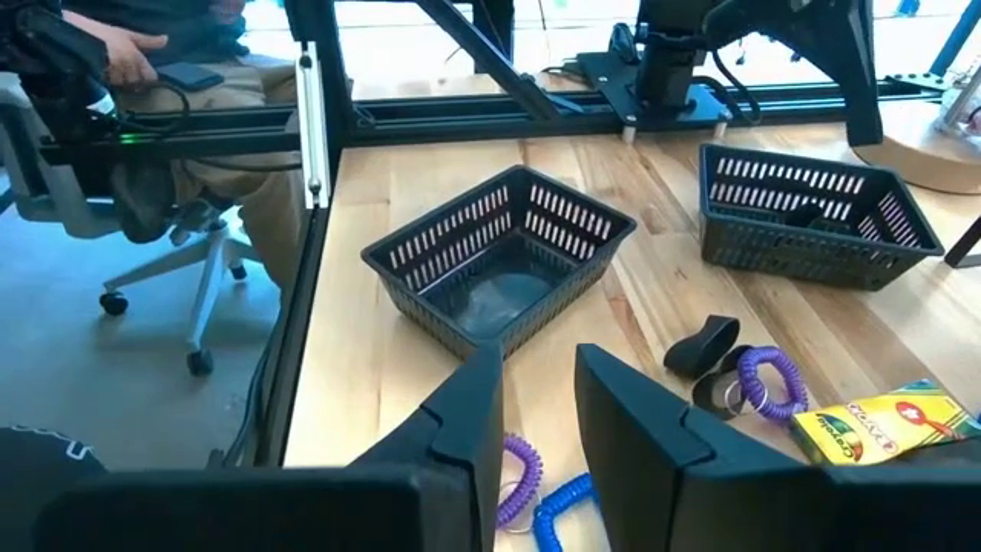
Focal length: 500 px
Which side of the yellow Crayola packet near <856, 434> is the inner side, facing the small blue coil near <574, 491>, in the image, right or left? left
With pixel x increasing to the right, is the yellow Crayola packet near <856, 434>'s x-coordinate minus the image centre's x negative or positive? positive
